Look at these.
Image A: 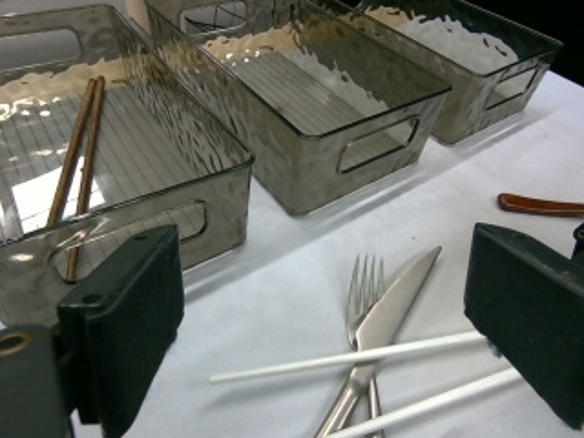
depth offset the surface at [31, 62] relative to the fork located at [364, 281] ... 91 millimeters
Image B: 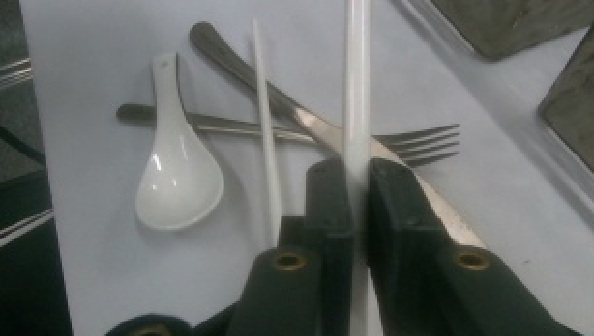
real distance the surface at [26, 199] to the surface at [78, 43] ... 147 millimeters
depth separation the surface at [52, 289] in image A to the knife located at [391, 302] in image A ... 50 millimeters
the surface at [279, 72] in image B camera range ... 262 millimeters
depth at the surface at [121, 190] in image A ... 304 millimeters
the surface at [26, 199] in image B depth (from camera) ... 352 millimeters
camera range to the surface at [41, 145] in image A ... 331 millimeters
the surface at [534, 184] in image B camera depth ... 212 millimeters
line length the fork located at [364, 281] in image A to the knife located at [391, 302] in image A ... 22 millimeters
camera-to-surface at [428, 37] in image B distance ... 270 millimeters
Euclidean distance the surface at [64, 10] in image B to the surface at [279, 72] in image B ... 168 millimeters
